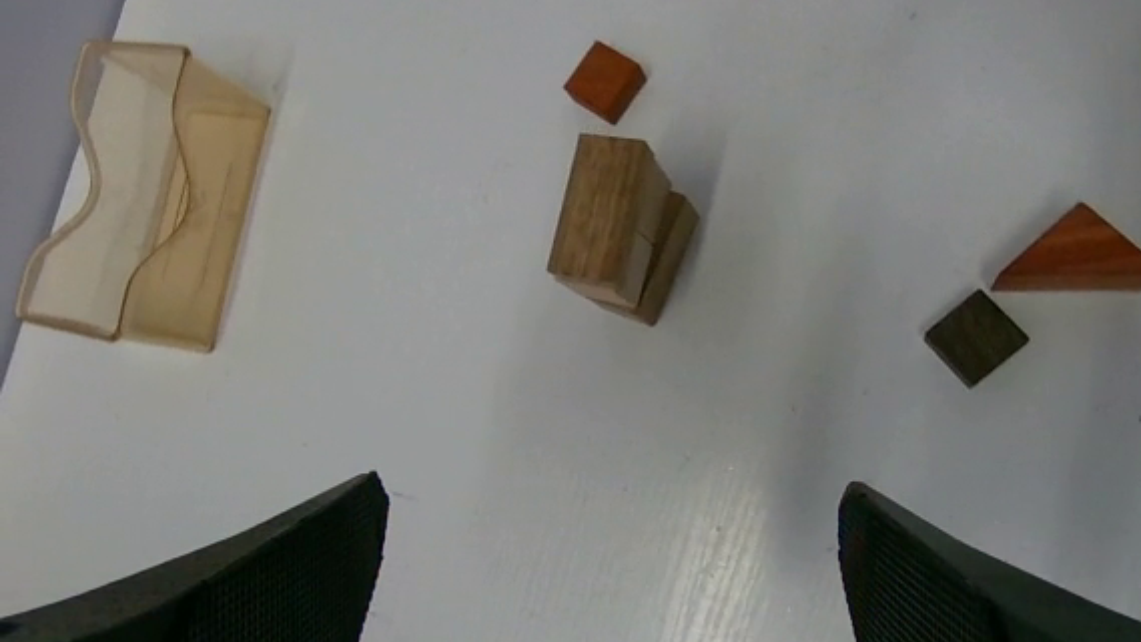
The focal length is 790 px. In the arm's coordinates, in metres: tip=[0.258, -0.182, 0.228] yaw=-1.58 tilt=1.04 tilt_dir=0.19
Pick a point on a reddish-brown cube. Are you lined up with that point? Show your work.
Reddish-brown cube: pixel (608, 79)
Going straight down, the gripper lands at: (780, 497)
Error right in the picture: about -0.080 m
Error up in the picture: about 0.205 m
Picture right, in the arm's axes = (cos(yaw), sin(yaw)) = (cos(-1.58), sin(-1.58)) = (-0.009, -1.000)
Picture up, in the arm's axes = (-sin(yaw), cos(yaw)) = (1.000, -0.009)
Move = error right * picture right + error up * picture up = -0.080 * (-0.009, -1.000) + 0.205 * (1.000, -0.009) = (0.206, 0.078) m
Goal = tip + move = (0.258, -0.182) + (0.206, 0.078) = (0.464, -0.104) m
Length of the move = sqrt(0.206^2 + 0.078^2) = 0.220 m
Lined up (within 0.02 m)? 0.220 >= 0.02, so no
